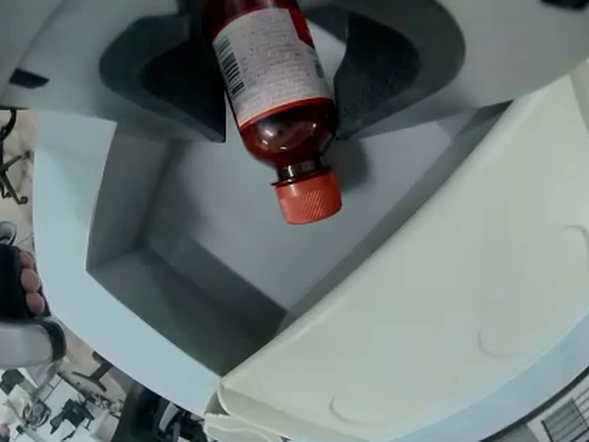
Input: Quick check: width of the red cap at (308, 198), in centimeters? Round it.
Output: 2 cm.
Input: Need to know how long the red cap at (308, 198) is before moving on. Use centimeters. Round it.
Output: 3 cm.
